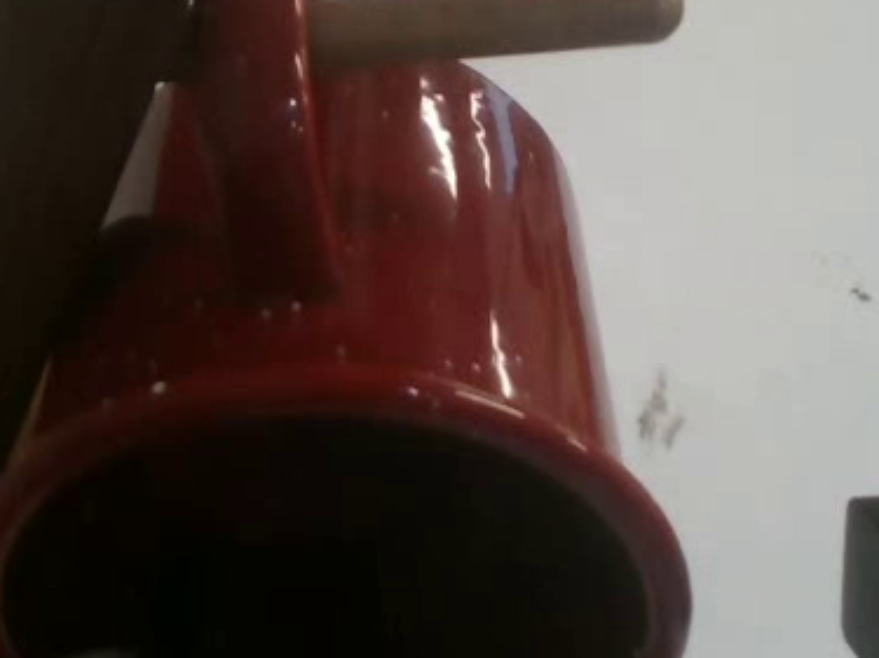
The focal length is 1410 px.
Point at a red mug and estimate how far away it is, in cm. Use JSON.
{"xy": [317, 476], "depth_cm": 23.1}
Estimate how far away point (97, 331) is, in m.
0.194
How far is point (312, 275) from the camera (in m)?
0.177
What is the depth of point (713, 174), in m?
0.451
